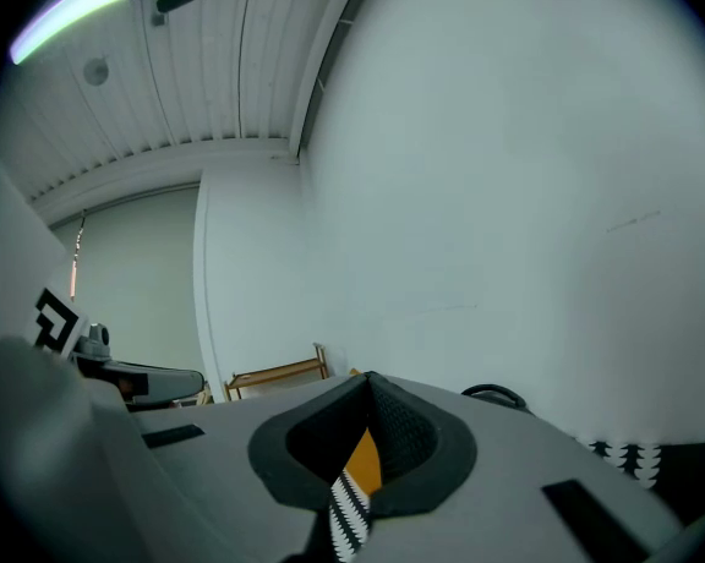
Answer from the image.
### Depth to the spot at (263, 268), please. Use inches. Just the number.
59.3

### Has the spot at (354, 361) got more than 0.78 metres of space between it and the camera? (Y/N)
Y.

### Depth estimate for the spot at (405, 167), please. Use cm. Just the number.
52.0

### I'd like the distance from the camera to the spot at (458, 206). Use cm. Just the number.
37.9

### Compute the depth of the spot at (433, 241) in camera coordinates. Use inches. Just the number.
18.2

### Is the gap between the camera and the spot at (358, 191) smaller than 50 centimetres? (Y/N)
N.

